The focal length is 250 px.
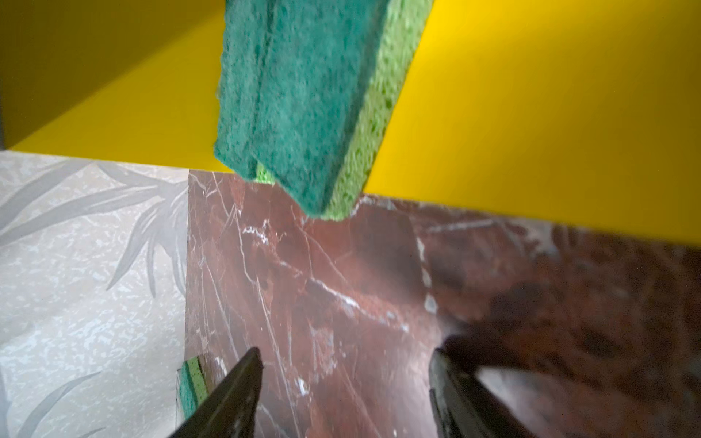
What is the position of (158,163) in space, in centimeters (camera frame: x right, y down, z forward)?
(-13.0, -3.8, 17.5)

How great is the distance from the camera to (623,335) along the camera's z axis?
0.061 metres

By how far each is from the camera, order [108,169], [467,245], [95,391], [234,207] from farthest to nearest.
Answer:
[95,391] → [108,169] → [234,207] → [467,245]

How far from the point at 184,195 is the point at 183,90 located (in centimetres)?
35.8

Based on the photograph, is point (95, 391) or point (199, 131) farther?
point (95, 391)

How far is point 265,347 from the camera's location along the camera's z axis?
0.212m

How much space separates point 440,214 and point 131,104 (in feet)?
0.650

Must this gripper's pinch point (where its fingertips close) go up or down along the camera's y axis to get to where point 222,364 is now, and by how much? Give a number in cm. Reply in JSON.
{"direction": "down", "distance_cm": 11.6}

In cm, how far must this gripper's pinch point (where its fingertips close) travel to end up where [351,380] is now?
5.1

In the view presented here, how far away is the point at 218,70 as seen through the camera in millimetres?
187

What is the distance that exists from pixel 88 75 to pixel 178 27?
61 mm

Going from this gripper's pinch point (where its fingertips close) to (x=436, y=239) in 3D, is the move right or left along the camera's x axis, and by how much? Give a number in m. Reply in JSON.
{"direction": "right", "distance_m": 0.038}

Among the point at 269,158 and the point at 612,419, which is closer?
the point at 612,419

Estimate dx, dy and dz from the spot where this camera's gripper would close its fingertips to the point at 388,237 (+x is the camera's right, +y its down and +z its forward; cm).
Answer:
(2.3, -4.3, 1.9)

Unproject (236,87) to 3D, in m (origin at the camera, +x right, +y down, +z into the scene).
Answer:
(-0.069, -0.081, 0.161)

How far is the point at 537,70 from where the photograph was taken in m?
0.062

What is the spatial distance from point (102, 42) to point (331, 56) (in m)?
0.157

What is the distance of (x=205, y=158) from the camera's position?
0.193 metres

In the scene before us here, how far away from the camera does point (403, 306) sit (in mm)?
109

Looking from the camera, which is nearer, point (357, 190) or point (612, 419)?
point (612, 419)

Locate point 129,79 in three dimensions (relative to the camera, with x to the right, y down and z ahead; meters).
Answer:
(-0.135, -0.084, 0.157)

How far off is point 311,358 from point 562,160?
0.525 feet

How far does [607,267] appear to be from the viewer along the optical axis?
6.3 cm

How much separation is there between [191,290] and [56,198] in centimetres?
23.0

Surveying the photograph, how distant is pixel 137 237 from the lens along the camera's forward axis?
0.448 m

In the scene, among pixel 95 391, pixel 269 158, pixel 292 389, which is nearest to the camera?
pixel 269 158

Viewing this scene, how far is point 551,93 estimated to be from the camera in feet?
0.199
